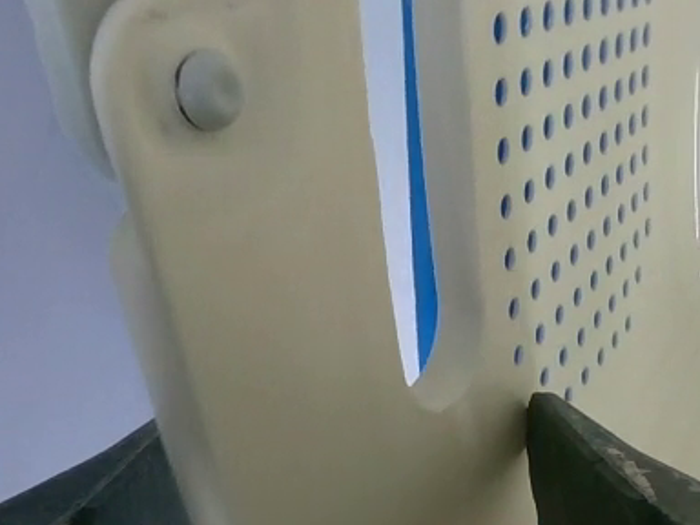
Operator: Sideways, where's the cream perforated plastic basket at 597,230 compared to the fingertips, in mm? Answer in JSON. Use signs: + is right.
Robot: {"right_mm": 55}
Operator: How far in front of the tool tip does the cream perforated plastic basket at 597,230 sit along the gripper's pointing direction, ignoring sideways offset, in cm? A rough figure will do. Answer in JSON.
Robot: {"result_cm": 4}
